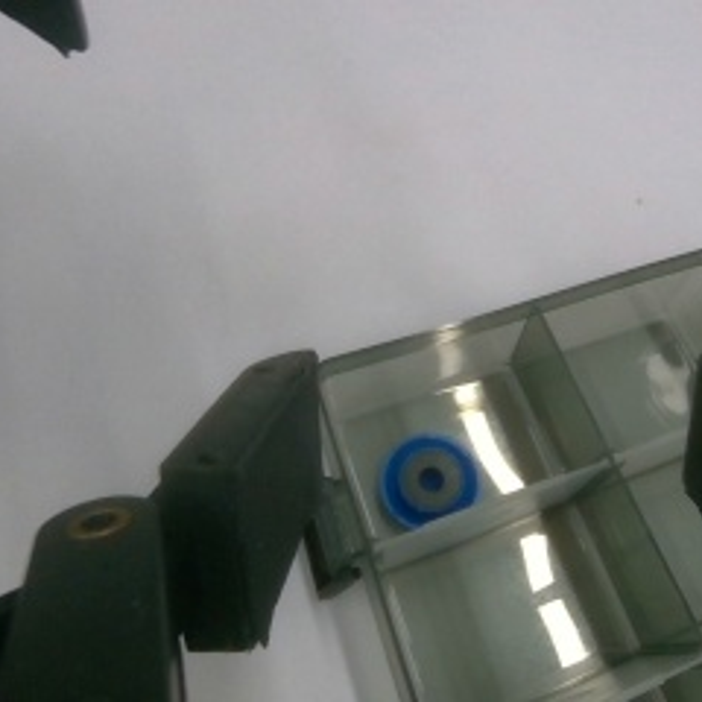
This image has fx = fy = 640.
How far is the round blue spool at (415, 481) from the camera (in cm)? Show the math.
Physical size: about 2.9 cm
Edge pixels: (380, 496), (472, 458)
Size in pixels = sqrt((472 - 380)^2 + (496 - 458)^2) = 100 px
Depth = focal length * physical size / size in pixels = 640 * 2.9 / 100 = 18.6 cm
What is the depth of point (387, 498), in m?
0.184
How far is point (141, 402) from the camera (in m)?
0.198
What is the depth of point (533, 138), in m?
0.264
